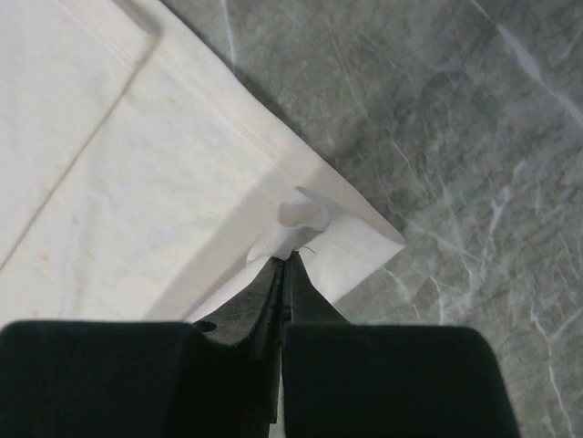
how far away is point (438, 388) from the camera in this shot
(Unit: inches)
Approx. 1.2 inches.

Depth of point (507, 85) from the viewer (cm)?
Approx. 16.5 centimetres.

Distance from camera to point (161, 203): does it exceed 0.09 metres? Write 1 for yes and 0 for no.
1

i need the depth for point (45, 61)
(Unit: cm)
Approx. 17.5 centimetres.

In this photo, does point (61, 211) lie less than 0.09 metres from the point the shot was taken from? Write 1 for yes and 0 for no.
0

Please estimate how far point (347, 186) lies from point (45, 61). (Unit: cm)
Approx. 16.4 centimetres.

